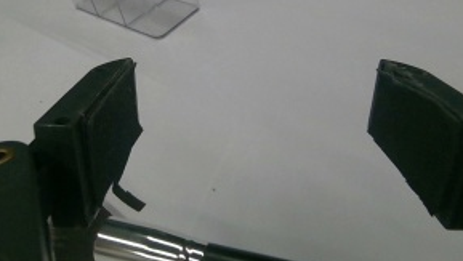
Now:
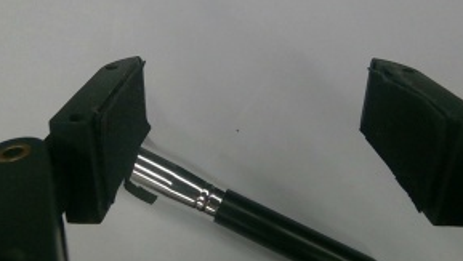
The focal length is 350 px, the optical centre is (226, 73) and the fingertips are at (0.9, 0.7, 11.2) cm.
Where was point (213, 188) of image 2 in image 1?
[194, 243]
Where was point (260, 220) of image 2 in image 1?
out of view
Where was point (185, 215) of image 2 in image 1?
out of view
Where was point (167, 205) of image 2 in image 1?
out of view
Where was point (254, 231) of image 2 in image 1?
out of view
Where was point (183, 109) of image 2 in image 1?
[154, 178]
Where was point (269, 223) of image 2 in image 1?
out of view
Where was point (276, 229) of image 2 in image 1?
out of view
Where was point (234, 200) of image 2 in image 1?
[219, 252]
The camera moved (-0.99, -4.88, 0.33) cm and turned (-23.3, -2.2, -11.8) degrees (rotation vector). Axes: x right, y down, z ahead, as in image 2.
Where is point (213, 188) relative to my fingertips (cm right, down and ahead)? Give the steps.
Same point in image 1: (194, 243)
Lens distortion: small
With the camera's turn undone = (194, 243) rotated by (23.3, 2.2, 11.8) degrees = (193, 82)
Parallax in y = 82 - 188 = -106 px
Pixels from centre = 82 - 73 = 9 px
Depth = (focal length * move down - pixels from centre * move ahead) / parallax = (350 * (-4.88) - 9 * 0.33) / (-106) = (-1708 - 2.97) / (-106) = -1710.97 / (-106) = 16.1 cm
Right of the camera = (x - centre x) * depth / focal length = (213 - 226) * 16.1 / 350 = -0.6 cm
Down from the camera = (y - centre y) * depth / focal length = (188 - 73) * 16.1 / 350 = 5.3 cm
From the fingertips = (right, down, depth) - fingertips = (-0.6, 5.3, 16.1) - (0.9, 0.7, 11.2) = (-1.5, 4.6, 4.9) cm
Between the fingers? no
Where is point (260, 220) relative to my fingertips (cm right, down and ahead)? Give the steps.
Same point in image 1: out of view, so can't triangulate
Estimated depth ≈ 15.6 cm
Right of the camera = (x - centre x) * depth / focal length = (260 - 226) * 15.6 / 350 = 1.5 cm
Down from the camera = (y - centre y) * depth / focal length = (220 - 73) * 15.6 / 350 = 6.6 cm
From the fingertips = (right, down, depth) - fingertips = (1.5, 6.6, 15.6) - (0.9, 0.7, 11.2) = (0.6, 5.9, 4.4) cm
Between the fingers? no
